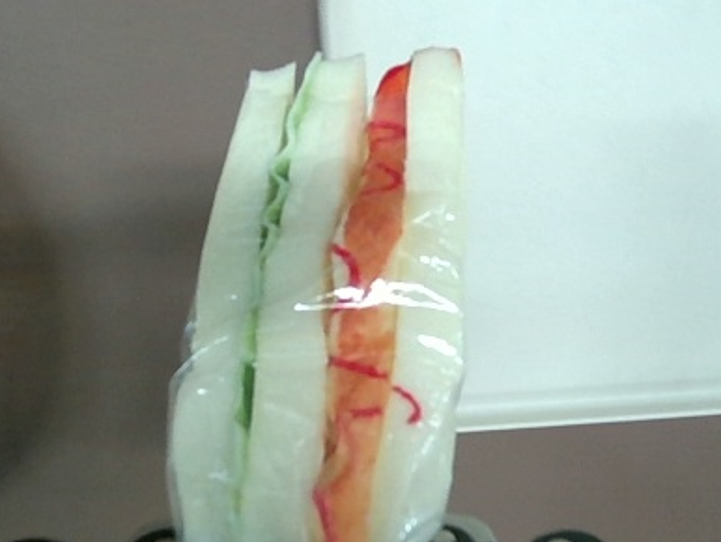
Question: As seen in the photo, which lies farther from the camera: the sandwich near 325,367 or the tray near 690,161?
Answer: tray

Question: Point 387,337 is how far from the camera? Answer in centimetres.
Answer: 13.0

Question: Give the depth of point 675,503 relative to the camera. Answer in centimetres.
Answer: 44.0

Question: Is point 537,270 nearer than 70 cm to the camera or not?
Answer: Yes

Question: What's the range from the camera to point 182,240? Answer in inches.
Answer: 15.8

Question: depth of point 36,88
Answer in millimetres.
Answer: 381

